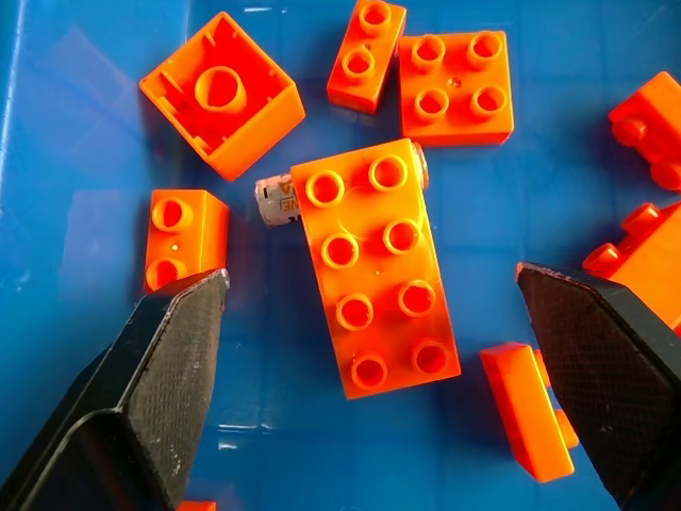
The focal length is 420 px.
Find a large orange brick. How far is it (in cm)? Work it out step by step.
Position in the image: (379, 266)
Endpoints: (353, 151), (407, 386)
Apparent span = sqrt((407 - 353)**2 + (386 - 151)**2) = 241 px
Actual span ~ 5.9 cm
Distance = focal length * actual span / apparent span = 420 * 5.9 / 241 = 10.3 cm
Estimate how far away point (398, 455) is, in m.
0.112
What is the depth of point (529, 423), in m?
0.099
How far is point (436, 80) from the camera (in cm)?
11.9
